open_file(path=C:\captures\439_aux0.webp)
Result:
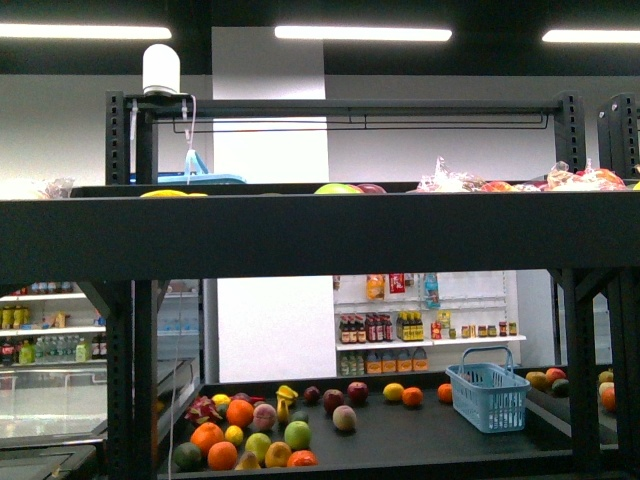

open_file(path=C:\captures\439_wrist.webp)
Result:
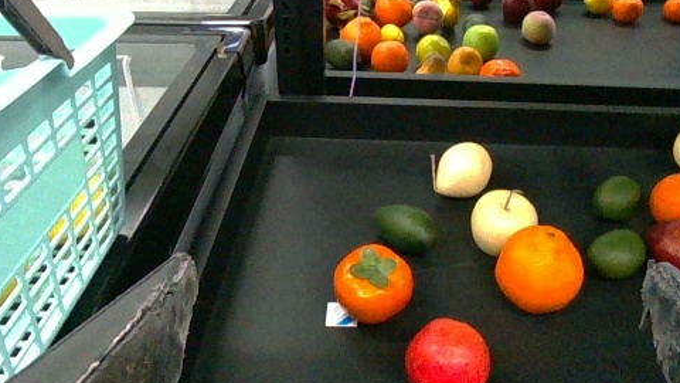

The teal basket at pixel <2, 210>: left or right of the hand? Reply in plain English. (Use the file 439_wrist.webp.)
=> Aligning the TCP with the teal basket at pixel <2, 210> requires a shift to the left.
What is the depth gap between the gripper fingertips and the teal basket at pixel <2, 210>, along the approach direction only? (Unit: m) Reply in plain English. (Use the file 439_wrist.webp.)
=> The approach-axis offset between the TCP and the teal basket at pixel <2, 210> is 0.178 m.
